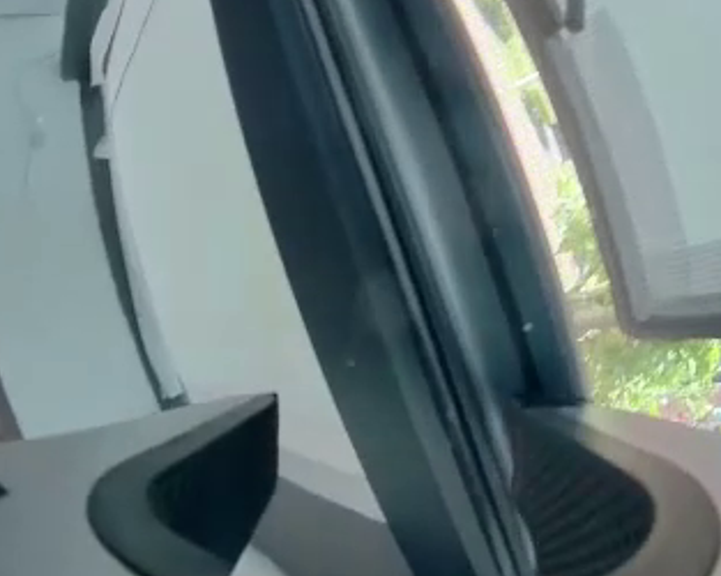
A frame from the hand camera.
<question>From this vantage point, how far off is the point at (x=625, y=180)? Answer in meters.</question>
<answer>0.29 m or so.</answer>
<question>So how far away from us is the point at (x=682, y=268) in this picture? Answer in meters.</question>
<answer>The camera is 0.28 m from the point at (x=682, y=268).</answer>
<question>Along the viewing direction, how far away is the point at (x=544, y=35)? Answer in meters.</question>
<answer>I'd estimate 0.28 m.</answer>
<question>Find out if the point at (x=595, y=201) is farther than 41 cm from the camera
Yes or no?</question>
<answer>No</answer>
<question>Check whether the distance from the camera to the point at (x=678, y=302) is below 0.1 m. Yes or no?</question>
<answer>No</answer>
